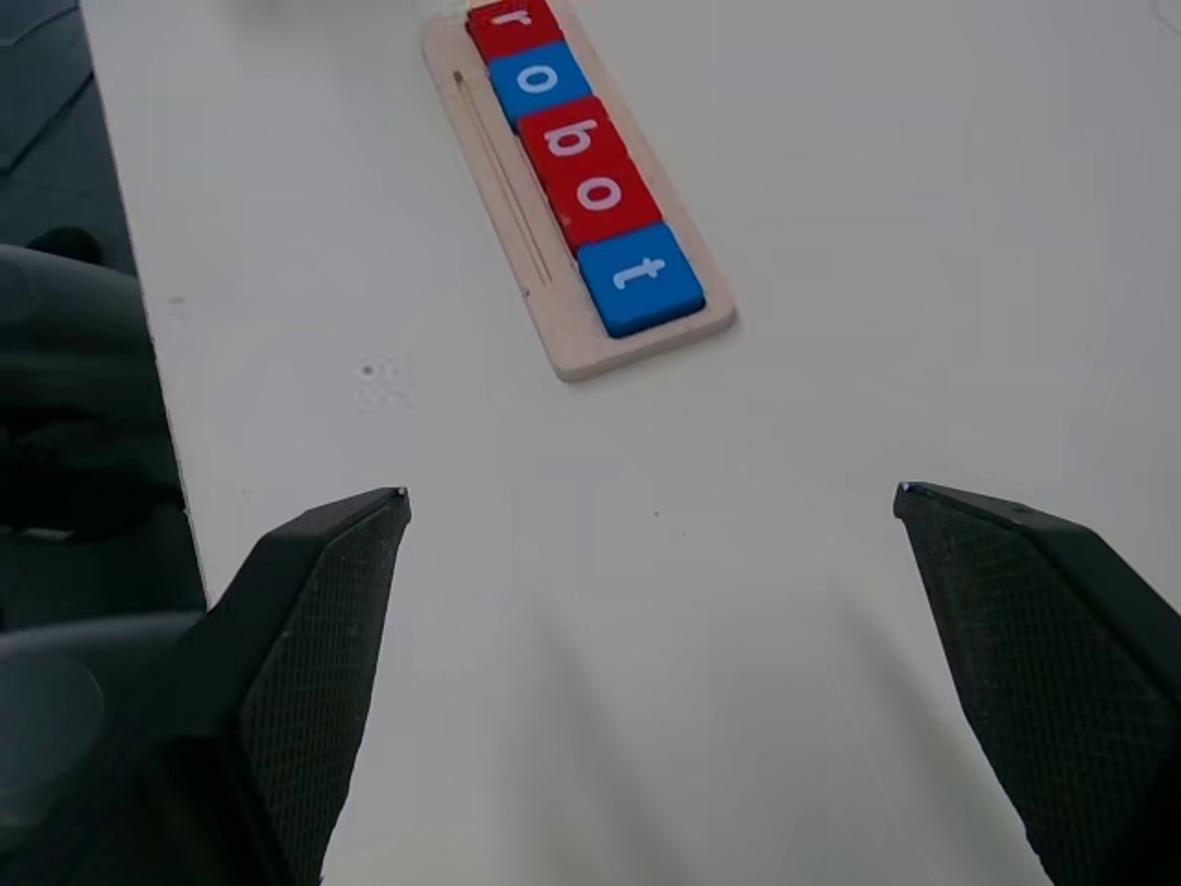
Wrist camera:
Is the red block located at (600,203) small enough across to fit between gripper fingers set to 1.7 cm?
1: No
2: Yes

1

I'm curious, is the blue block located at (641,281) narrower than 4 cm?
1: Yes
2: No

1

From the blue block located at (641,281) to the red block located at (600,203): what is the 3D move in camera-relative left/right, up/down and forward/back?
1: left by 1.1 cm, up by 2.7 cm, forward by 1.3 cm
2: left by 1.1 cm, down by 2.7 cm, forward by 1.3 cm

1

